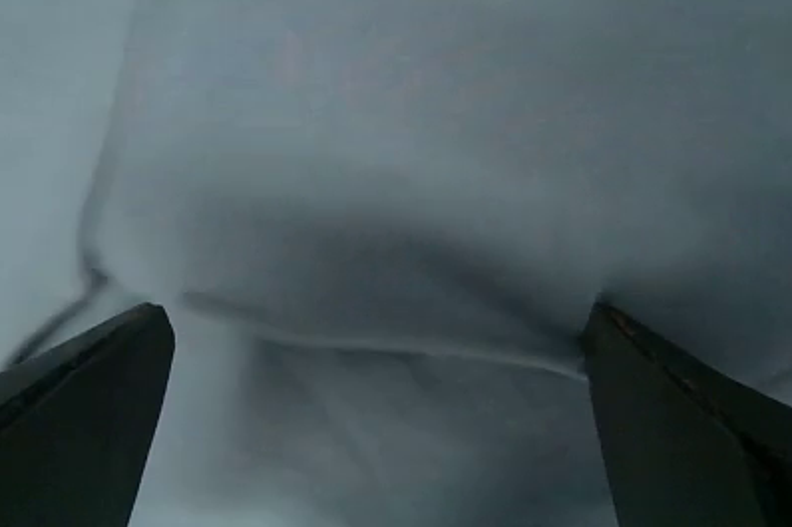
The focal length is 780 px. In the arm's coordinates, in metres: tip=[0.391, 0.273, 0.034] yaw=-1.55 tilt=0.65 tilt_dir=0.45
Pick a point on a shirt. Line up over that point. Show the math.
Shirt: pixel (428, 50)
Going straight down, the gripper lands at: (393, 309)
Gap right in the image: about 0.006 m
Gap up in the image: about 0.051 m
Image right, in the arm's axes = (cos(yaw), sin(yaw)) = (cos(-1.55), sin(-1.55)) = (0.021, -1.000)
Image up, in the arm's axes = (-sin(yaw), cos(yaw)) = (1.000, 0.021)
Move = gap right * image right + gap up * image up = 0.006 * (0.021, -1.000) + 0.051 * (1.000, 0.021) = (0.051, -0.005) m
Goal = tip + move = (0.391, 0.273) + (0.051, -0.005) = (0.442, 0.268) m
Length of the move = sqrt(0.051^2 + (-0.005)^2) = 0.051 m
Lined up before the move (within 0.02 m)? 0.051 >= 0.02, so no
